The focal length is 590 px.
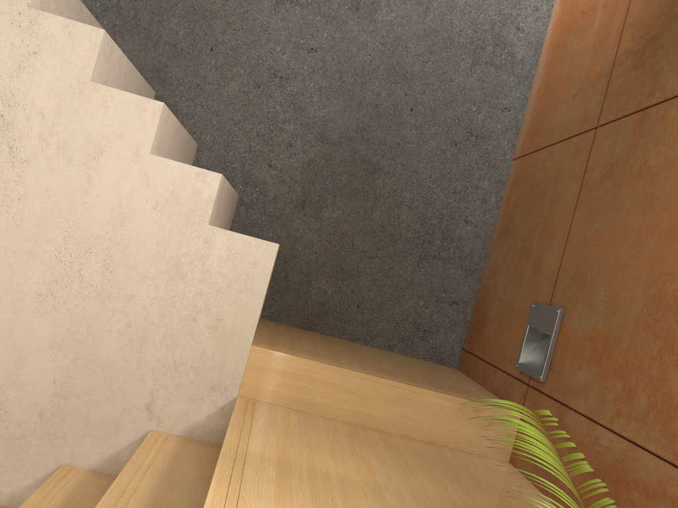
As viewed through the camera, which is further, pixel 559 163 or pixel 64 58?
pixel 559 163

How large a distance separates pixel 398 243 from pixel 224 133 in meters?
0.99

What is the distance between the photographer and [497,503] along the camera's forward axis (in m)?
1.63

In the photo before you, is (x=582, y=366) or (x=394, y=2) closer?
(x=582, y=366)

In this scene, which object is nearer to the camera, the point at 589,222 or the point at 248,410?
the point at 248,410

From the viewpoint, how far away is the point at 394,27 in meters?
2.87

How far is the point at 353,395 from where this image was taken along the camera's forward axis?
2.06 metres

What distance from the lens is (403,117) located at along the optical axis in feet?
9.44

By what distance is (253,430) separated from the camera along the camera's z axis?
1.69m

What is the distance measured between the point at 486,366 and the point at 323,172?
1173mm

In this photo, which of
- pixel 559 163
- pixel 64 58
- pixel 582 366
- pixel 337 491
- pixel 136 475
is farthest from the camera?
pixel 559 163

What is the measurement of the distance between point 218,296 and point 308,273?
0.87 meters

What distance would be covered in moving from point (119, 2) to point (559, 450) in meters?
2.64

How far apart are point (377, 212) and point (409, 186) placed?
20 centimetres

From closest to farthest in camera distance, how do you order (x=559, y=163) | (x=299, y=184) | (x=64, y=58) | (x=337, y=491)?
(x=337, y=491) → (x=64, y=58) → (x=559, y=163) → (x=299, y=184)

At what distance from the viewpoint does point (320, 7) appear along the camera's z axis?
2.83 meters

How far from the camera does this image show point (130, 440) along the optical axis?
1.98m

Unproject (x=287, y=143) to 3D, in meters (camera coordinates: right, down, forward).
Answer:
(-0.25, -0.53, 2.82)

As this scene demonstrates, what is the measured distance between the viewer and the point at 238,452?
1.48 m

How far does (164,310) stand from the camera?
1991mm

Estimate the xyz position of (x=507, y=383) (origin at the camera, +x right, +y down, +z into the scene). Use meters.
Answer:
(0.66, 0.51, 2.30)

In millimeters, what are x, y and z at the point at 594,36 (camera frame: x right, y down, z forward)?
(1032, -877, 2369)

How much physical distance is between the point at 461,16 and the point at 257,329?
1.82 m
